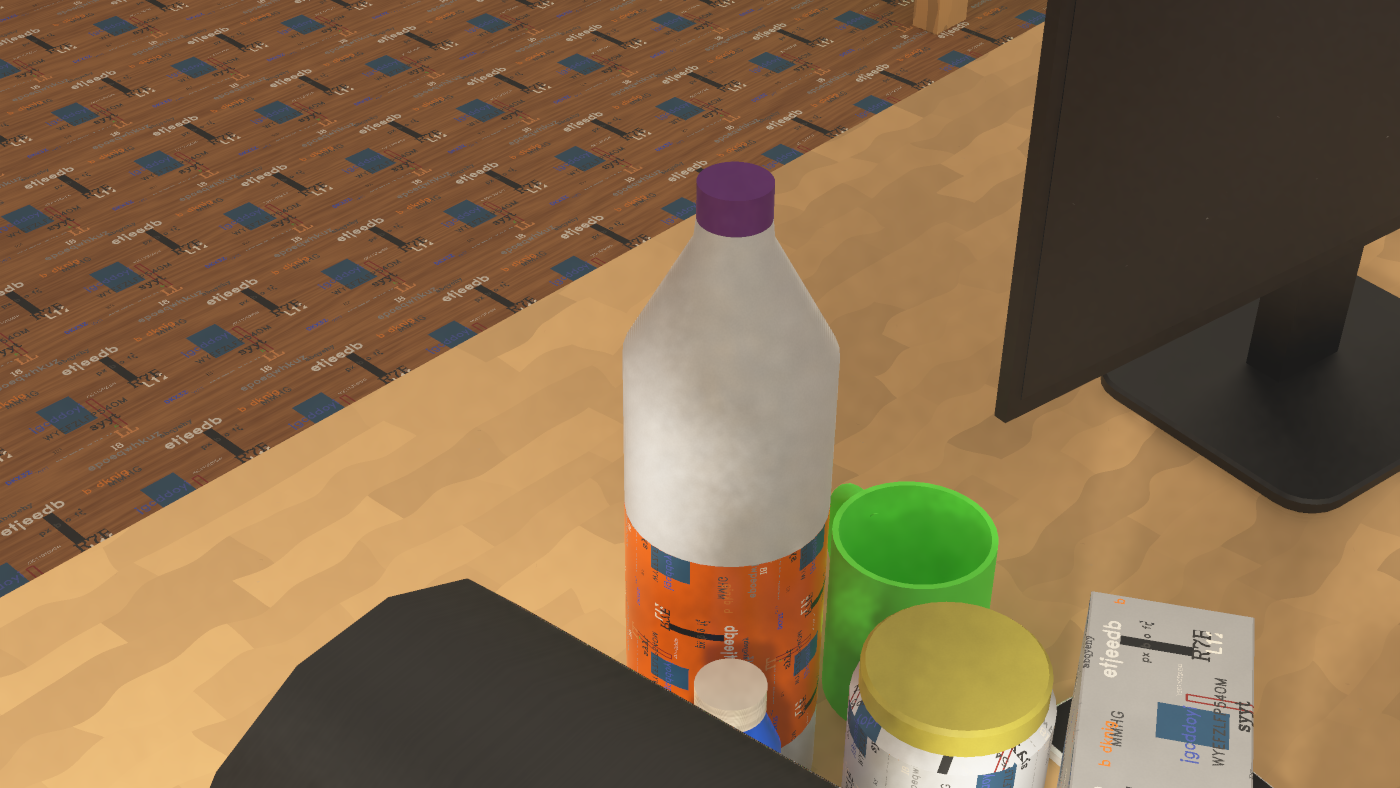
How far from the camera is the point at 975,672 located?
0.797 metres

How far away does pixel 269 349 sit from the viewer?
7.860 ft

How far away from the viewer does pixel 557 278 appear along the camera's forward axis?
99.78 inches

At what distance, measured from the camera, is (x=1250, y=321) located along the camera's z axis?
47.36 inches

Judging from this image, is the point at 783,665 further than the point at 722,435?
Yes

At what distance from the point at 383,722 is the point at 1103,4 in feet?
1.987

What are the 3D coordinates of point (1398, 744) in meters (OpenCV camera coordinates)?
(0.335, 0.168, 0.929)

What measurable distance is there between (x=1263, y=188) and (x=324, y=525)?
1.743ft

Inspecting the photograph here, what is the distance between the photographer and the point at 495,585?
1012mm

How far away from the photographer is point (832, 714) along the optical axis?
0.940 metres

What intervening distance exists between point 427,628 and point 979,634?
19.04 inches

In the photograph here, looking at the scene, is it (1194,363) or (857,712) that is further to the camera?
(1194,363)

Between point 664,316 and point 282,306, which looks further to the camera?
point 282,306

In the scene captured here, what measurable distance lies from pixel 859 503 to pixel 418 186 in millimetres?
1891

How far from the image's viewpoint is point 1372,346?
46.55 inches

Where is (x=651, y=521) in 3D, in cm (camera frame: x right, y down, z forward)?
(-2.0, 5.2, 79.5)

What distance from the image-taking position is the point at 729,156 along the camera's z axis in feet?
9.194

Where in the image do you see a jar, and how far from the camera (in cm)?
(949, 702), 78.3 cm
